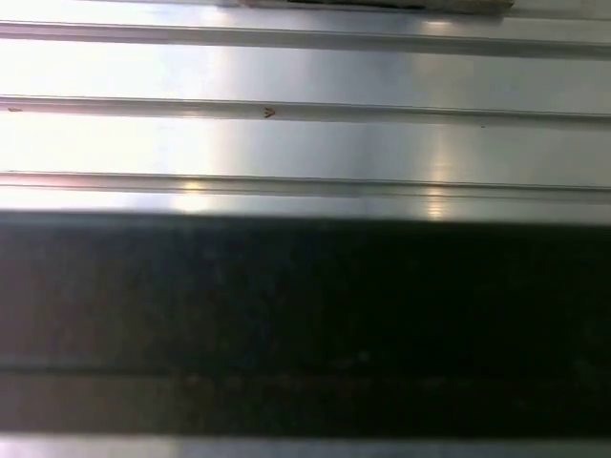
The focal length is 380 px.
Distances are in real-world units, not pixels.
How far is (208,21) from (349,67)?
0.266ft

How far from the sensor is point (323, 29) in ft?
0.679

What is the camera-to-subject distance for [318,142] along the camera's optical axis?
20.7 centimetres

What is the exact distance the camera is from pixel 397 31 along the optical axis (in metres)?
0.208

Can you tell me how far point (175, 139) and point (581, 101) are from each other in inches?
8.97

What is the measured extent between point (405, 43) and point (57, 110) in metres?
0.194

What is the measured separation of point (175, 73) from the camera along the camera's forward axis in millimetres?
204

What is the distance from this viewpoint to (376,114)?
20.9cm

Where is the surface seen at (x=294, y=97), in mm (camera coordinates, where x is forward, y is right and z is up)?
(206, -5, 74)

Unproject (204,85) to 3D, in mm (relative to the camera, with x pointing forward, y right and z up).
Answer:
(204, -53, 80)

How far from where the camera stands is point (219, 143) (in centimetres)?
20.5

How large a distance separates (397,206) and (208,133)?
0.360 ft

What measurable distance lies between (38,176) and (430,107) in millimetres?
215

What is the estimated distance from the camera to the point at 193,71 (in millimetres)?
205

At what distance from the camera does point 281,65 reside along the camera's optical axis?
0.207 meters

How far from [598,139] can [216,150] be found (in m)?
0.214

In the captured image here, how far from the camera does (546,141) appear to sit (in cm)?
21.1

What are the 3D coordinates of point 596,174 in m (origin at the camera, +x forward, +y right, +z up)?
(0.210, 0.164, 0.033)
